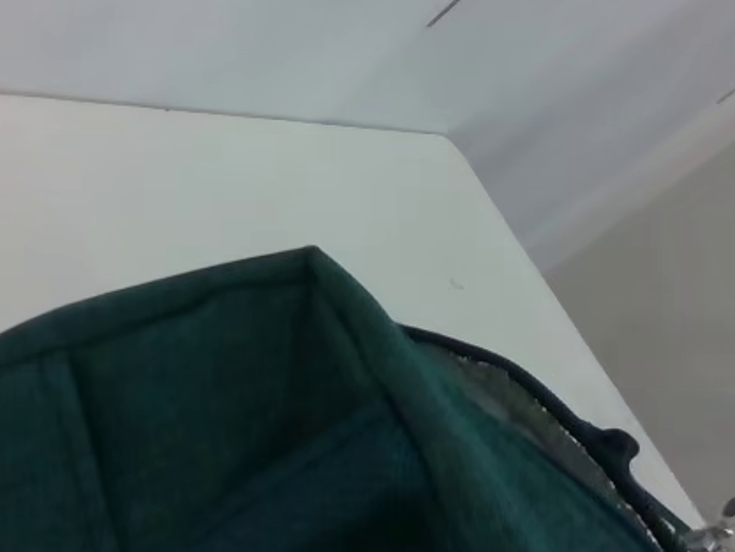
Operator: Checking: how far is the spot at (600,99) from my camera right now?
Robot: 103.9 cm.
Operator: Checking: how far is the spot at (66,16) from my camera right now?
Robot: 50.1 cm.
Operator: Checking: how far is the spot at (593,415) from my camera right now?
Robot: 83.2 cm.
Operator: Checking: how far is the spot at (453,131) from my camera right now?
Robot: 92.4 cm.
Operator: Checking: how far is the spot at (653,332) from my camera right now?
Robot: 157.3 cm.
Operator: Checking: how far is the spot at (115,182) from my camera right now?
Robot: 56.0 cm.
